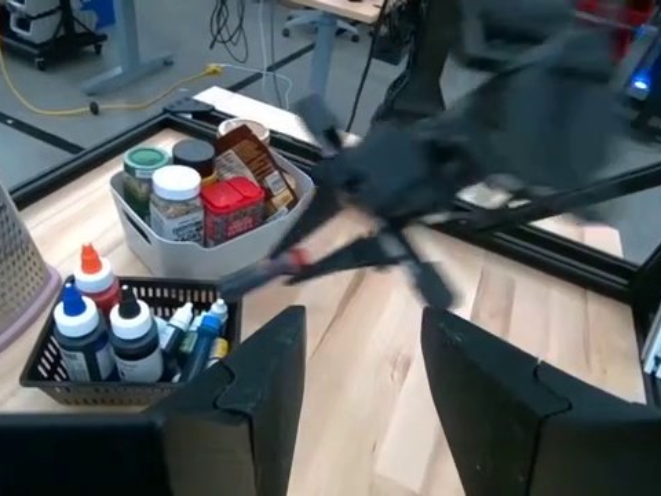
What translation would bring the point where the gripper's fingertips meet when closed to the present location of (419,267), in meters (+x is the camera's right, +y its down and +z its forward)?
(0.050, -0.007, 0.190)

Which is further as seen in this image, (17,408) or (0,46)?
(0,46)

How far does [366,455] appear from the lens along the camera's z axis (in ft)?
1.231

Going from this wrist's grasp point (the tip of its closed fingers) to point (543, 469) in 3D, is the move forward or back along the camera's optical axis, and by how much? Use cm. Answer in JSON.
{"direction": "back", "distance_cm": 5.2}

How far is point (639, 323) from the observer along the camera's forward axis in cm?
56.1

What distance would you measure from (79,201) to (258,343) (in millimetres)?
556

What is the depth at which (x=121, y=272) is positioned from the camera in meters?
0.477

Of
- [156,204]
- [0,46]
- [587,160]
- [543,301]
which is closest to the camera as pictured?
[587,160]

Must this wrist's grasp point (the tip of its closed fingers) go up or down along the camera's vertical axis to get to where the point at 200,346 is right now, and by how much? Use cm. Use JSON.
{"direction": "down", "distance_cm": 6.2}

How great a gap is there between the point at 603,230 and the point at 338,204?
1.909 ft

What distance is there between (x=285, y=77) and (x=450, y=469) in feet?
9.986

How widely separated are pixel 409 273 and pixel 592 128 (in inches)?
5.32

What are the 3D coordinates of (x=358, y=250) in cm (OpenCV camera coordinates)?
(2.0, 0.2, 31.1)

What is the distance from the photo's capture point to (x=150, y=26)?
3.328 m

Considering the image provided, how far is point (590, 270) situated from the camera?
23.75 inches

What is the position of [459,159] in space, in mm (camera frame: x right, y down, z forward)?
(79, -54, 274)

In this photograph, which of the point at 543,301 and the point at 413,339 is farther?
the point at 543,301

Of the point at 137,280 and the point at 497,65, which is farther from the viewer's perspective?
the point at 137,280

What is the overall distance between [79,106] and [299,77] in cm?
142.6

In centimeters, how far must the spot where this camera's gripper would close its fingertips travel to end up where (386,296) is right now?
41.6

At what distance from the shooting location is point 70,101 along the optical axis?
236.5 cm

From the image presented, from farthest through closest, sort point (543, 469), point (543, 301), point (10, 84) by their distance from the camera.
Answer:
1. point (10, 84)
2. point (543, 301)
3. point (543, 469)

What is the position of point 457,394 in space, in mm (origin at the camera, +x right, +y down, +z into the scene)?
(24, 28, 84)

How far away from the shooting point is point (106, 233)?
0.515 metres

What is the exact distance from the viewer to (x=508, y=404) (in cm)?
6.5

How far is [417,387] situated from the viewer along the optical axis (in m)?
0.435

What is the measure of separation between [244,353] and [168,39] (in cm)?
368.3
